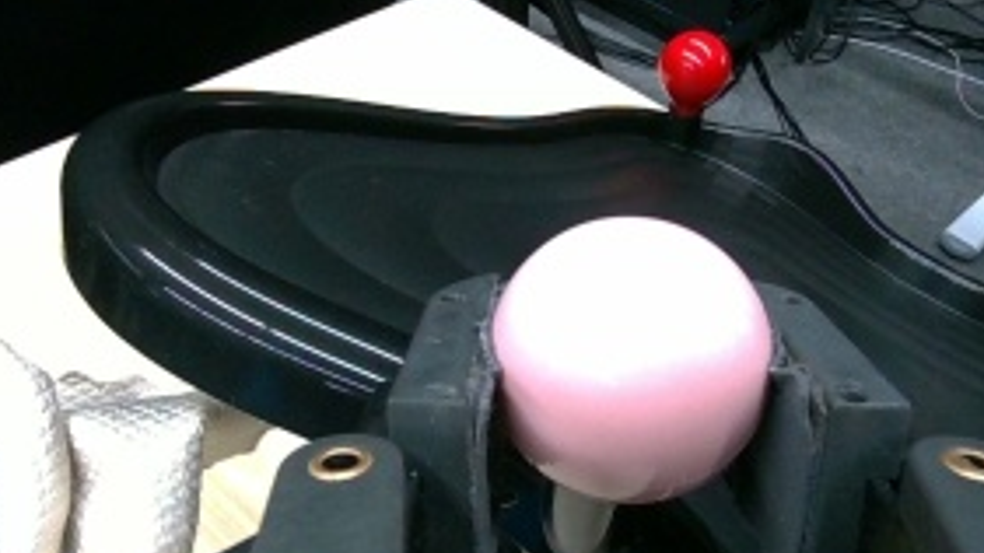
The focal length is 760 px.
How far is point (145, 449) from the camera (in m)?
0.162
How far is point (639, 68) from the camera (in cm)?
169.3
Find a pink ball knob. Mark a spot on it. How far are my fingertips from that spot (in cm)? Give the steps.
Where the fingertips would meet: at (608, 341), depth ≈ 11.2 cm
Pink ball knob: at (628, 351), depth ≈ 7.5 cm
Ahead = object depth - fingertip depth = 7.5 - 11.2 = -3.7 cm
Right of the fingertips ≈ -0.1 cm
Down from the fingertips ≈ -0.1 cm
Total distance = √(ahead² + right² + down²) = √((-3.7)² + (-0.1)² + (-0.1)²) = 3.7 cm
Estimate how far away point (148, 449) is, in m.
0.162
